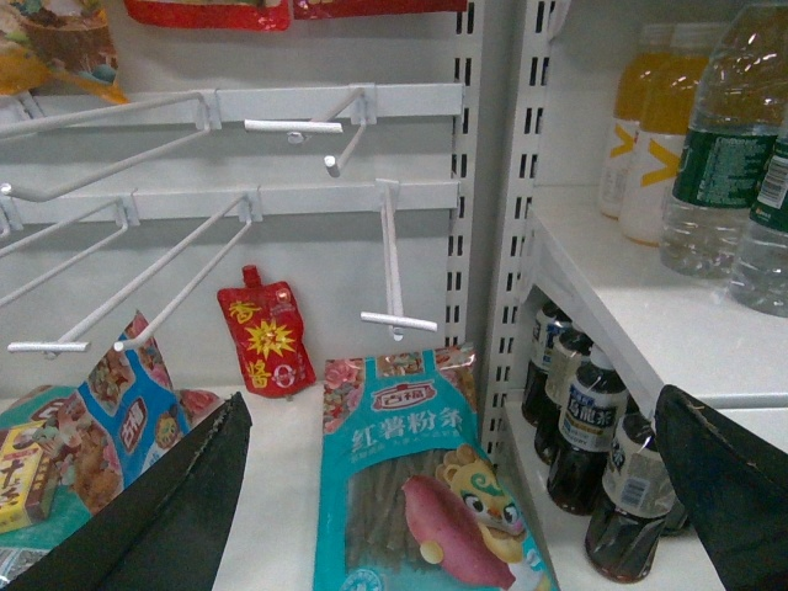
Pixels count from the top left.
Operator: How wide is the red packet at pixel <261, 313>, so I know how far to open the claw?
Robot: I'd estimate 0.090 m.
